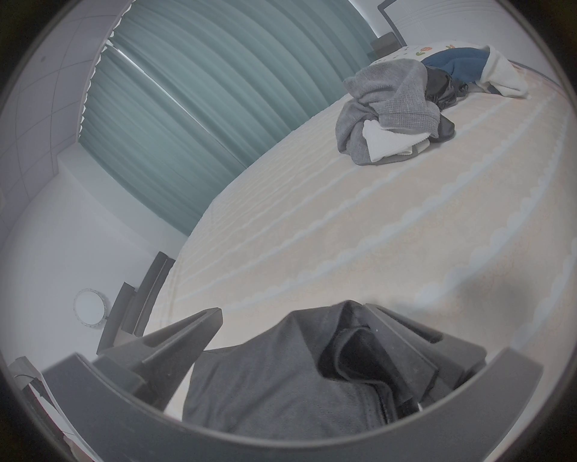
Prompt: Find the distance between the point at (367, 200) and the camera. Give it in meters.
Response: 0.197

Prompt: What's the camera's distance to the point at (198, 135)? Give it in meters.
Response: 1.270

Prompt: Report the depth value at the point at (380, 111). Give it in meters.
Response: 0.171

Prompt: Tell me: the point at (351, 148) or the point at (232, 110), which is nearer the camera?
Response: point at (351, 148)

